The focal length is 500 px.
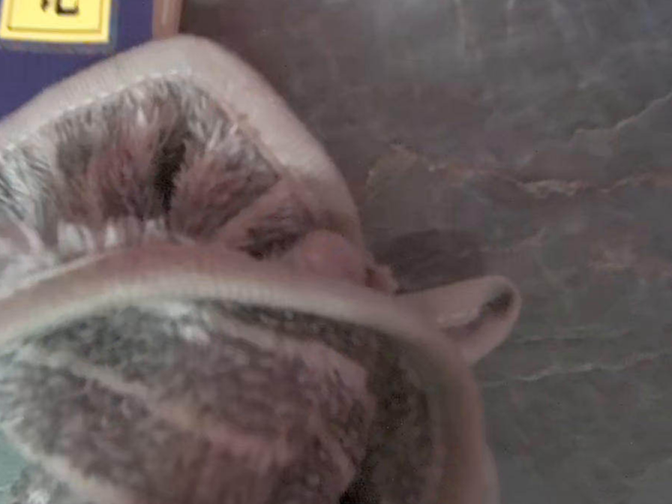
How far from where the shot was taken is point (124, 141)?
0.096 m

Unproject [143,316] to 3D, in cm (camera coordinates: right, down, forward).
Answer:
(-3.2, 1.0, 7.8)

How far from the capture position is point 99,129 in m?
0.096

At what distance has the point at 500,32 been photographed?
0.133 metres

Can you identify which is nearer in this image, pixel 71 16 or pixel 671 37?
pixel 71 16

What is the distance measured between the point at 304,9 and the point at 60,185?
71 mm

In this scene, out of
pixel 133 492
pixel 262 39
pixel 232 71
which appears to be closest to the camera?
pixel 133 492

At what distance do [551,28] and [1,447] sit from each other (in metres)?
0.166

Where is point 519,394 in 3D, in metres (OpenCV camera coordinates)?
(0.040, 0.030, 0.127)

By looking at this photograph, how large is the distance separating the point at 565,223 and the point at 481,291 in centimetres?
2.7

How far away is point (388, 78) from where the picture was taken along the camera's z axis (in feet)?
0.418

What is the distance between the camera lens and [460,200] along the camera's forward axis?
12.9 centimetres

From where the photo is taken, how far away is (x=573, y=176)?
0.434 feet

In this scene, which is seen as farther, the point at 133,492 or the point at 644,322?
the point at 644,322

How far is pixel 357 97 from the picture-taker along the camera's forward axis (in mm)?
126

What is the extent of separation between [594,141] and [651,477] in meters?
0.071

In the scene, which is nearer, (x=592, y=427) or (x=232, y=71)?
(x=232, y=71)

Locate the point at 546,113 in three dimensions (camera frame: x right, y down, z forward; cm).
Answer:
(4.8, -3.1, 13.3)

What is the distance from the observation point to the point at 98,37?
0.106 meters

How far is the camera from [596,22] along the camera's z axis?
136mm

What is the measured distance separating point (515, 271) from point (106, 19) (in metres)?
0.109

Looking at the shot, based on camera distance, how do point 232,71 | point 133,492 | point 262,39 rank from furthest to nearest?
point 262,39
point 232,71
point 133,492

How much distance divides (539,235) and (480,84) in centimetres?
3.6
